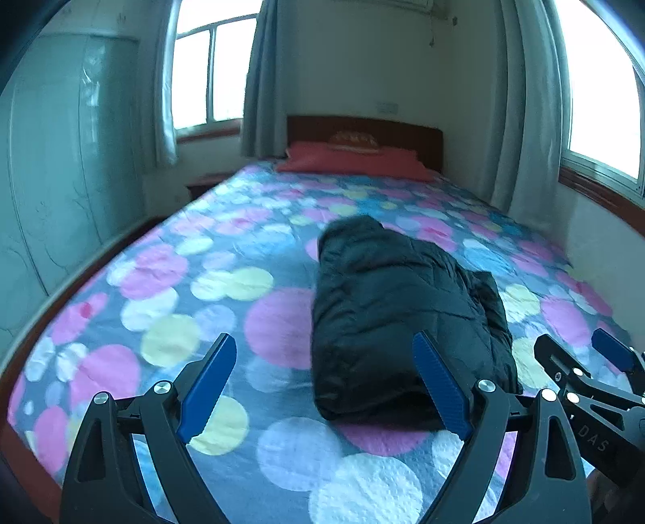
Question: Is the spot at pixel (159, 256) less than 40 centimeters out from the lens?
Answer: No

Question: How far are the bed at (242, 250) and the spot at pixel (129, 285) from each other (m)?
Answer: 0.278

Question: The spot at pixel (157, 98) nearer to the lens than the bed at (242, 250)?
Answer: No

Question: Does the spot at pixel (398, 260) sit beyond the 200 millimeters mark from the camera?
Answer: Yes

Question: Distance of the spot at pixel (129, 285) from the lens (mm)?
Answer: 399

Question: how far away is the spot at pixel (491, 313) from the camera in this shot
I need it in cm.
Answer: 29.1

